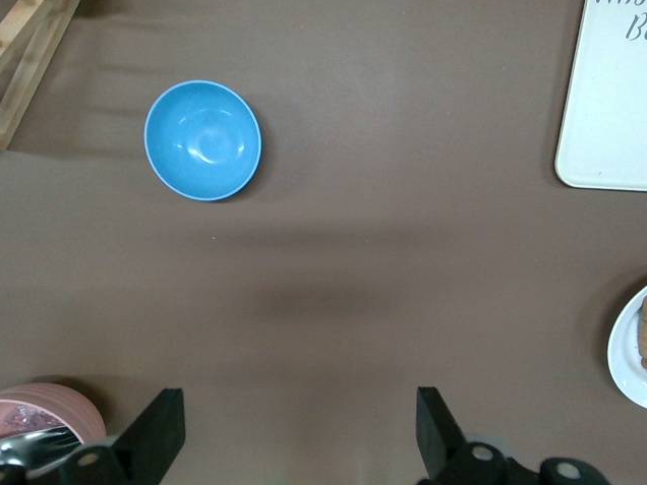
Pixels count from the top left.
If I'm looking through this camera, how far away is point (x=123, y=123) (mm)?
496 mm

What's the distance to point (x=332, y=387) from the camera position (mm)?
582 mm

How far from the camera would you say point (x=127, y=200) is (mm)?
519 mm

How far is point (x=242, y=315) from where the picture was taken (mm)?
556 mm

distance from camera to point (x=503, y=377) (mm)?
577 mm

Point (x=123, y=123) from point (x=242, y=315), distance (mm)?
294 mm

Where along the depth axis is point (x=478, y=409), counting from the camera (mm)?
590 mm

